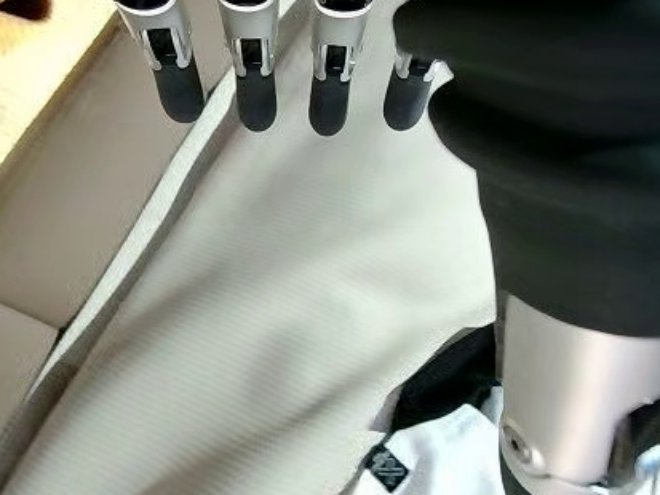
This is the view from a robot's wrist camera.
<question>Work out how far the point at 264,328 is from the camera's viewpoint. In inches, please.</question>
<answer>About 11.7 inches from the camera.</answer>
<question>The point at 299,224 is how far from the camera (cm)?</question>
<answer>It's 32.4 centimetres away.</answer>
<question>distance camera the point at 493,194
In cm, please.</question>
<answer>6.5 centimetres from the camera.</answer>
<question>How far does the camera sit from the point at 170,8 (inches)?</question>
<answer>4.8 inches from the camera.</answer>
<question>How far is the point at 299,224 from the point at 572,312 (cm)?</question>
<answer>Best guess: 26.4 centimetres.</answer>
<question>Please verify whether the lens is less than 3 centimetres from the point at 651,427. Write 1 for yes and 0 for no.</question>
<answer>0</answer>
